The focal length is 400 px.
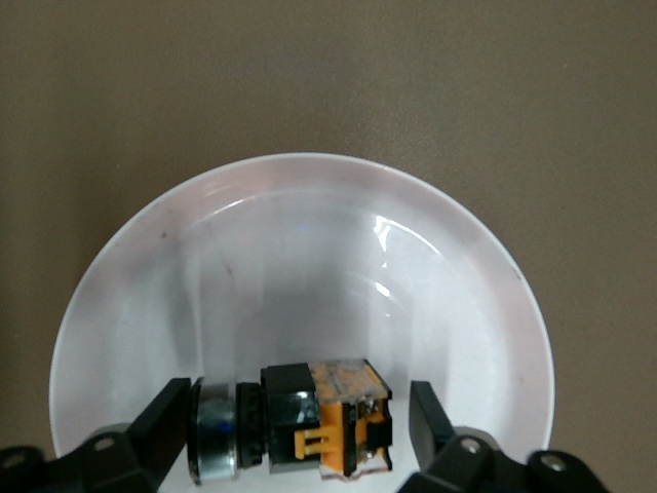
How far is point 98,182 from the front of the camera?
15.5cm

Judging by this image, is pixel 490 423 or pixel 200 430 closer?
pixel 200 430

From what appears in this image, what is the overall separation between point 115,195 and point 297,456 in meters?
0.118

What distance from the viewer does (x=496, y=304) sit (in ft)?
0.497

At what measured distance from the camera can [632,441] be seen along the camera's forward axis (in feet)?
0.568

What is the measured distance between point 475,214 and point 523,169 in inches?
1.03

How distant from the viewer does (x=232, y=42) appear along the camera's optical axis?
5.98 inches

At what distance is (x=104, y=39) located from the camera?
0.493 feet

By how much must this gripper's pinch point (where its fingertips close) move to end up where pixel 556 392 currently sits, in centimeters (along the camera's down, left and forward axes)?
(0.3, -10.8, 0.6)

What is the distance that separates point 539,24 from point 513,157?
53 millimetres

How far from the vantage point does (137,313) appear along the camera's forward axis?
0.501ft

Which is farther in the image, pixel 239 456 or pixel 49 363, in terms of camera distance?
pixel 49 363

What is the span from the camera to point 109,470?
93 mm

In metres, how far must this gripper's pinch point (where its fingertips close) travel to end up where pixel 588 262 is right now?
0.130

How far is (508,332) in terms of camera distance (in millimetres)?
153

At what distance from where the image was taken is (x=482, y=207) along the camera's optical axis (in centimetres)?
16.1

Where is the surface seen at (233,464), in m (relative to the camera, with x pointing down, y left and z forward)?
(0.070, 0.032, 0.128)

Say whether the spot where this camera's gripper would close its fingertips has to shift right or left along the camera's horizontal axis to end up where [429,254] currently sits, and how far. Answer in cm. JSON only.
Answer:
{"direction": "right", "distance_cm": 4.9}

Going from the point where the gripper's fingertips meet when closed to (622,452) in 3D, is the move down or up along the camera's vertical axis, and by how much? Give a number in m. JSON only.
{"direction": "down", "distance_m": 0.030}

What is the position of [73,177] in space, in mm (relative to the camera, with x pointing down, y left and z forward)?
(-28, 101, 155)

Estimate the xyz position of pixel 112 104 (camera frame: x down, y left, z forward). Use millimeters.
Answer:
(-56, 85, 152)

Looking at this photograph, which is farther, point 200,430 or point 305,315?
point 305,315

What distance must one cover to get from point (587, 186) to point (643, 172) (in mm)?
24

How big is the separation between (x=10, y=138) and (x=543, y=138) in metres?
0.210

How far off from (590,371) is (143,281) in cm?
18.9
